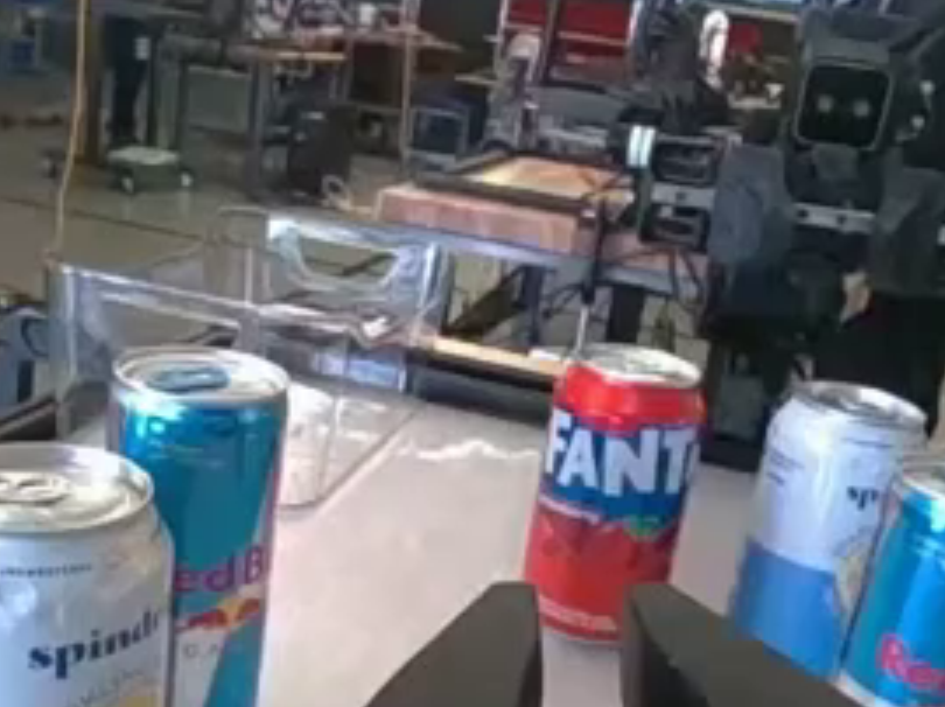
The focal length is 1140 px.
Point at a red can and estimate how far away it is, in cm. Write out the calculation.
Position in the image: (628, 397)
Edges: (543, 481), (684, 508)
Size in pixels = √((684 - 543)² + (508 - 481)²) = 144 px
True size ≈ 6.1 cm
Depth = focal length · true size / size in pixels = 1140 · 6.1 / 144 = 48.3 cm
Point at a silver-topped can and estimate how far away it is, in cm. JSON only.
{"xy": [29, 547], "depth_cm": 25.8}
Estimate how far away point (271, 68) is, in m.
4.660
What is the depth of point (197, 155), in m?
4.847
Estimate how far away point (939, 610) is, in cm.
34.7
